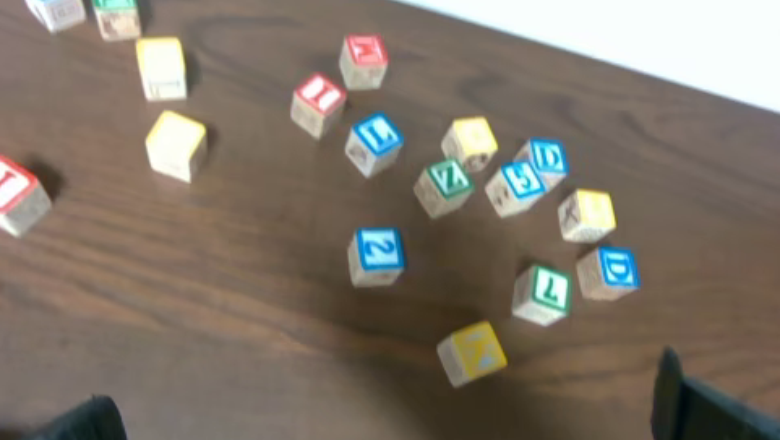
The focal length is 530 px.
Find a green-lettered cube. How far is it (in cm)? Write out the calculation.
Location: (540, 304)
Edge pixels: (514, 286), (570, 305)
Apparent size = sqrt((570 - 514)**2 + (305 - 286)**2) = 59 px
True size ~ 4.1 cm
Distance from the camera = focal length * true size / apparent size = 530 * 4.1 / 59 = 36.8 cm
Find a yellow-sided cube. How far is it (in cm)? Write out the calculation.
Location: (472, 358)
Edge pixels: (443, 364), (498, 342)
Apparent size = sqrt((498 - 443)**2 + (364 - 342)**2) = 59 px
True size ~ 3.9 cm
Distance from the camera = focal length * true size / apparent size = 530 * 3.9 / 59 = 35.0 cm
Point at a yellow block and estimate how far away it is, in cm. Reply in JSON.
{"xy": [472, 130], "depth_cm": 42.2}
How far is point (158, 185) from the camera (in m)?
0.367
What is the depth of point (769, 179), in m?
0.540
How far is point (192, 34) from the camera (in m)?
0.429
